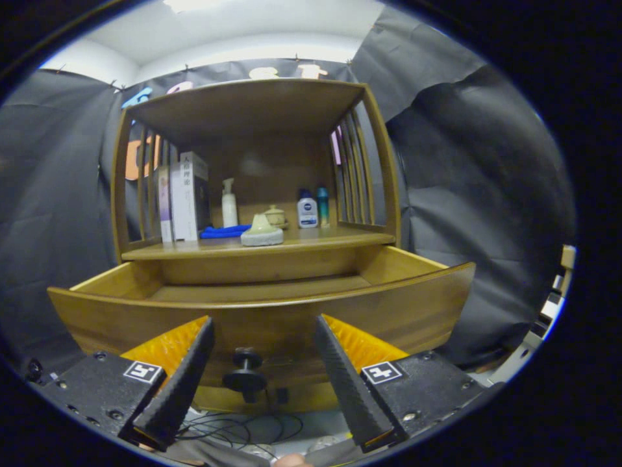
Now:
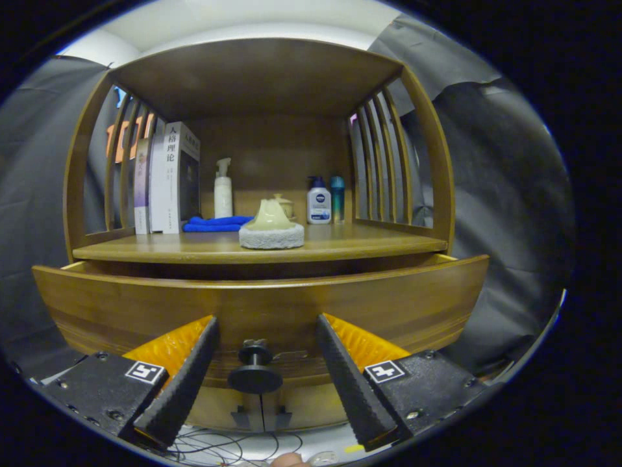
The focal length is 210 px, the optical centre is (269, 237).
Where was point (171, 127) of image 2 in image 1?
[185, 157]
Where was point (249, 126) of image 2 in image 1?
[247, 149]
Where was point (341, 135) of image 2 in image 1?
[324, 151]
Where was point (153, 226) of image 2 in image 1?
[176, 235]
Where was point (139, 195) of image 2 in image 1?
[164, 212]
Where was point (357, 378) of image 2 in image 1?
on the gripper
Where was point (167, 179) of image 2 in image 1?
[185, 198]
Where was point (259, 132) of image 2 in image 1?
[255, 154]
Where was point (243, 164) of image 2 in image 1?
[243, 181]
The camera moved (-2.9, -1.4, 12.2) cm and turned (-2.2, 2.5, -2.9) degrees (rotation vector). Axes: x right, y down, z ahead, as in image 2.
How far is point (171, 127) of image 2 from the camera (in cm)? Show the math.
Same point in image 1: (185, 157)
Lens distortion: too large to triangulate
Estimated depth ≈ 35.0 cm
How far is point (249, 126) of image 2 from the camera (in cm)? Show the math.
Same point in image 1: (247, 149)
Lens distortion: too large to triangulate
Estimated depth ≈ 50.7 cm
